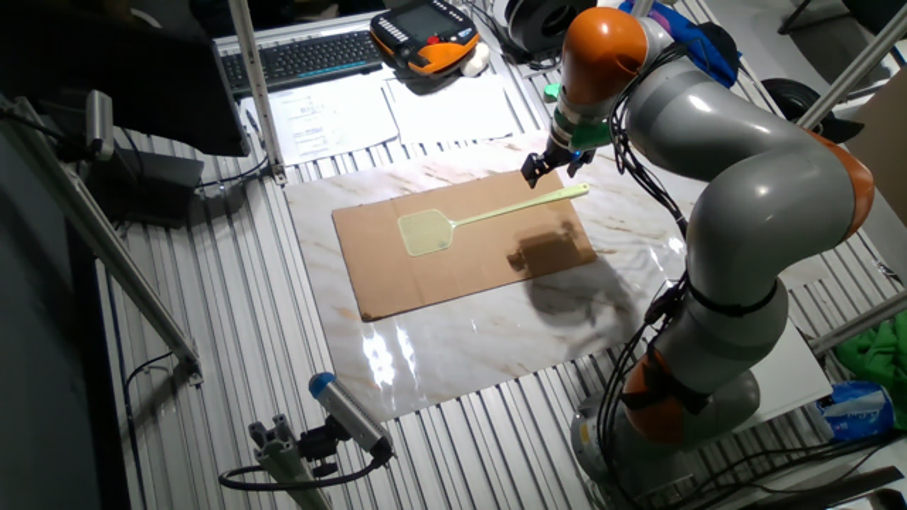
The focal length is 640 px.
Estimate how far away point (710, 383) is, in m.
0.900
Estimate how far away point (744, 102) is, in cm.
82.7
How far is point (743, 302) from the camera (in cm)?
78.6
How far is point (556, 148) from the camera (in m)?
1.209
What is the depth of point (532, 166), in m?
1.248
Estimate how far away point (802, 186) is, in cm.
70.9
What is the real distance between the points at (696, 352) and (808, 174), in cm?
28.9
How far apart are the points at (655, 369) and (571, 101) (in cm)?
45.5
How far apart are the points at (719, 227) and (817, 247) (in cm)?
11.5
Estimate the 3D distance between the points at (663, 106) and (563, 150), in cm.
35.7
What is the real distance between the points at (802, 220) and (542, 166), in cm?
62.4
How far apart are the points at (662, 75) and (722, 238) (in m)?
0.270
